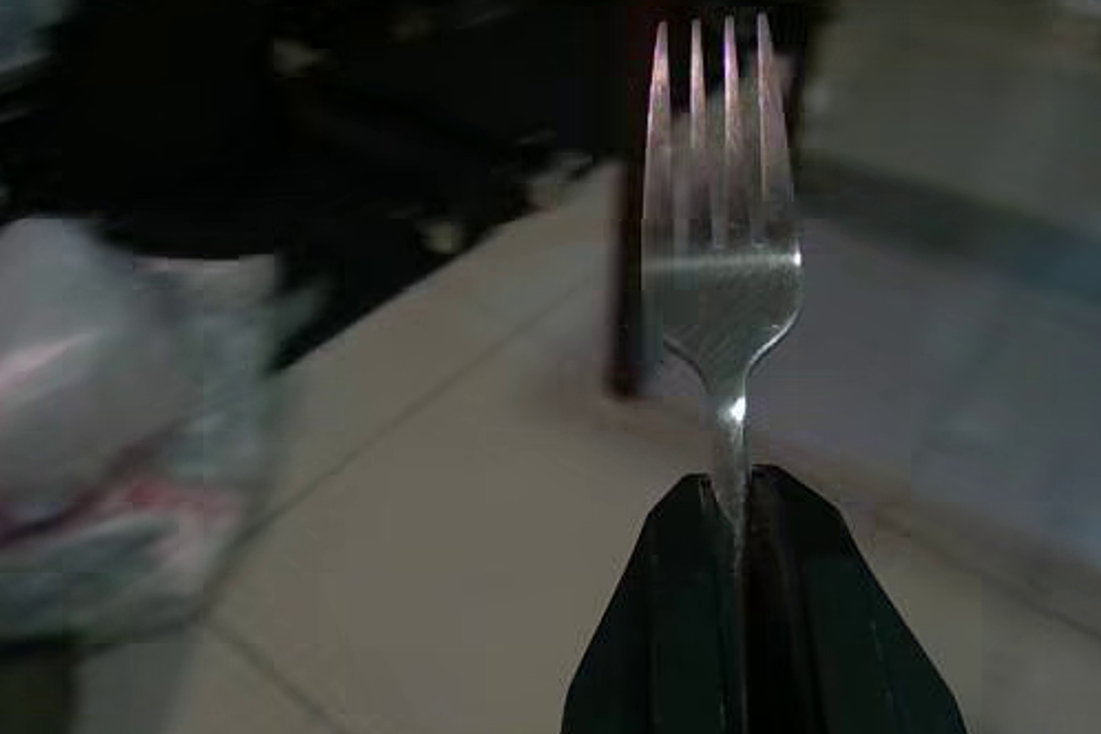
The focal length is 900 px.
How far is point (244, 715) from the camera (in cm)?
83.5
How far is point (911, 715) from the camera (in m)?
0.070
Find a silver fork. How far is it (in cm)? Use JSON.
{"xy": [719, 213], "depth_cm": 12.3}
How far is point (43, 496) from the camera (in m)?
0.834
